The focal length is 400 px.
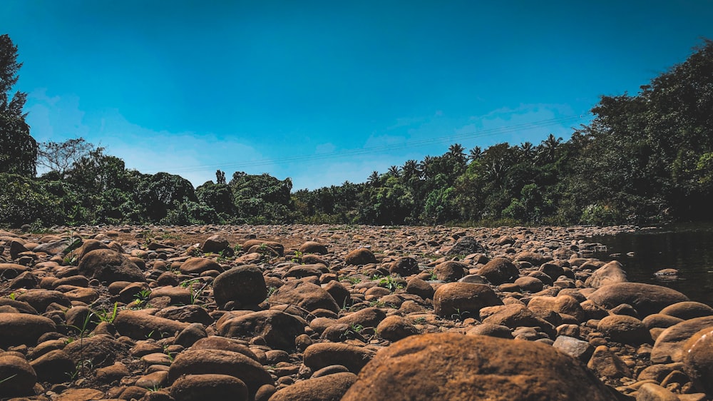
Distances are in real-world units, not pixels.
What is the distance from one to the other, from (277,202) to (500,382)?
3064cm

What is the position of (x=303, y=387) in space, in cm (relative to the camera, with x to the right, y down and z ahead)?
(-29, 101, 217)

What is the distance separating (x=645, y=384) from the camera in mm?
2332

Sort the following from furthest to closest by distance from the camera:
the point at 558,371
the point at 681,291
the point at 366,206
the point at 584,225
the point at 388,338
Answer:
1. the point at 366,206
2. the point at 584,225
3. the point at 681,291
4. the point at 388,338
5. the point at 558,371

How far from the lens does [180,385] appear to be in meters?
2.19

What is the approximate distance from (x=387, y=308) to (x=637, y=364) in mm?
2276

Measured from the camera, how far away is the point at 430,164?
55562 mm

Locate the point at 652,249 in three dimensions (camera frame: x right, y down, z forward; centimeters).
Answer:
(836, 138, 1131)

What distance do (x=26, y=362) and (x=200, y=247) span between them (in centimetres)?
555

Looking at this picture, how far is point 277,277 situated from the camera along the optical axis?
5.47m

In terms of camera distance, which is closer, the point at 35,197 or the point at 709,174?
the point at 35,197

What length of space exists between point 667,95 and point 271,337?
94.0 ft

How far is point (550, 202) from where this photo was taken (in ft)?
119

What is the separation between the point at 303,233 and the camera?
52.3 ft

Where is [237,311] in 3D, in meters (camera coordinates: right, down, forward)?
(-1.18, 1.10, 3.97)

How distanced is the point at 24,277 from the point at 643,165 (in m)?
30.1

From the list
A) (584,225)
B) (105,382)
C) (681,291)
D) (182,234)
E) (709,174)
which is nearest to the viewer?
(105,382)

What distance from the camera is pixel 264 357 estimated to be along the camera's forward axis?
290cm

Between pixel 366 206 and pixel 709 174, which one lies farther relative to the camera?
pixel 366 206

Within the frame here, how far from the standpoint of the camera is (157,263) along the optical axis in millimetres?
5883

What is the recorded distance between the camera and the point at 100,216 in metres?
20.1

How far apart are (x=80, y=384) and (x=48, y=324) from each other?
2.81ft

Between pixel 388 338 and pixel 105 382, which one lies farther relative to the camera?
pixel 388 338
